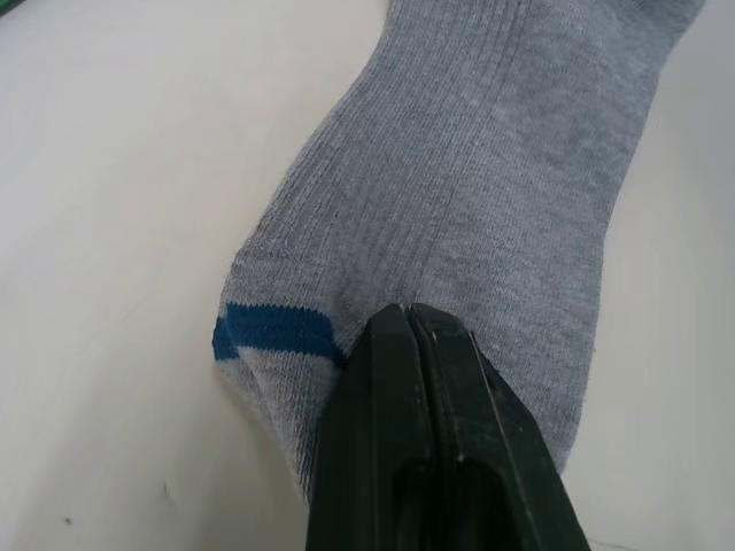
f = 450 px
Distance (the surface at (337,381), the surface at (394,229)): 38 mm
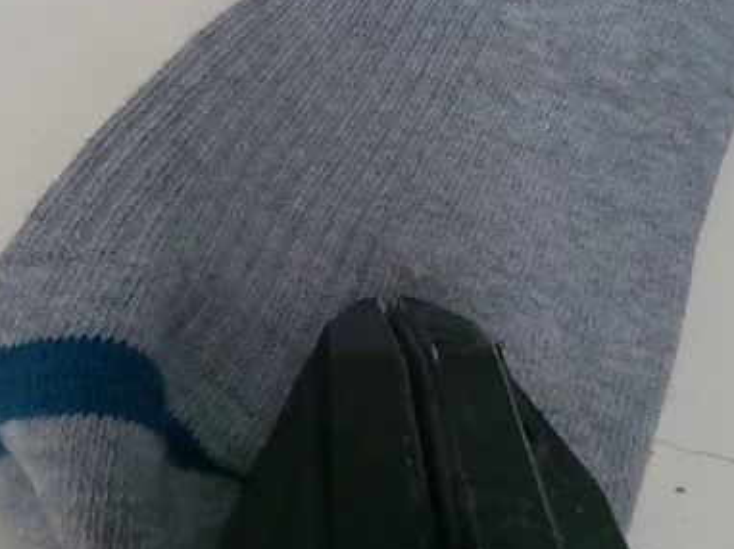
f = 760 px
Distance (the surface at (385,177), the surface at (302,398)): 37 mm
